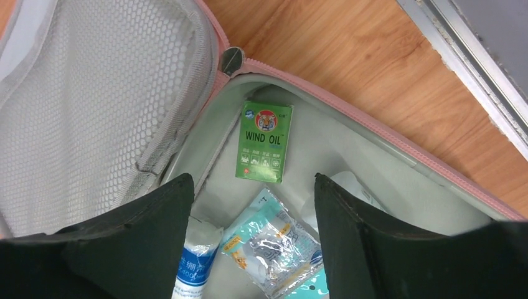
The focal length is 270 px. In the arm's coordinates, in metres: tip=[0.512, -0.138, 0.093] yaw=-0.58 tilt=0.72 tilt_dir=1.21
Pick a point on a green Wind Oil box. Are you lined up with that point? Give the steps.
Green Wind Oil box: at (264, 141)
Where the gripper would land if lowered straight down: (266, 161)
Gap right in the picture ~ -0.001 m
Gap up in the picture ~ 0.015 m
Picture right, in the arm's axes = (cos(yaw), sin(yaw)) = (cos(-0.58), sin(-0.58)) = (0.836, -0.548)
Picture up, in the arm's axes = (-sin(yaw), cos(yaw)) = (0.548, 0.836)
Move = gap right * picture right + gap up * picture up = -0.001 * (0.836, -0.548) + 0.015 * (0.548, 0.836) = (0.007, 0.013) m
Target = tip + move = (0.512, -0.138) + (0.007, 0.013) = (0.519, -0.125) m
Distance to move = sqrt(0.007**2 + 0.013**2) = 0.015 m
Lined up (within 0.02 m)? 0.015 < 0.02, so yes
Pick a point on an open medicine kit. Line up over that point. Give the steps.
Open medicine kit: at (330, 146)
Where the gripper would land if lowered straight down: (266, 161)
Gap right in the picture ~ 0.045 m
Gap up in the picture ~ 0.009 m
Picture right, in the arm's axes = (cos(yaw), sin(yaw)) = (cos(-0.58), sin(-0.58)) = (0.836, -0.548)
Picture up, in the arm's axes = (-sin(yaw), cos(yaw)) = (0.548, 0.836)
Move = gap right * picture right + gap up * picture up = 0.045 * (0.836, -0.548) + 0.009 * (0.548, 0.836) = (0.043, -0.017) m
Target = tip + move = (0.512, -0.138) + (0.043, -0.017) = (0.555, -0.155) m
Distance to move = sqrt(0.043**2 + (-0.017)**2) = 0.046 m
Already lined up (within 0.02 m)? 0.046 >= 0.02, so no
